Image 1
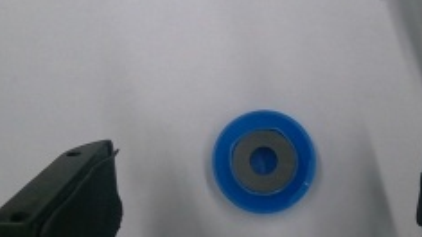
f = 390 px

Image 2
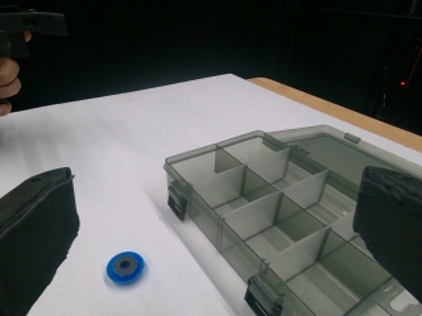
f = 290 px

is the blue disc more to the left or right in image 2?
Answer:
Left
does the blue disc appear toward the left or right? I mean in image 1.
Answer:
Right
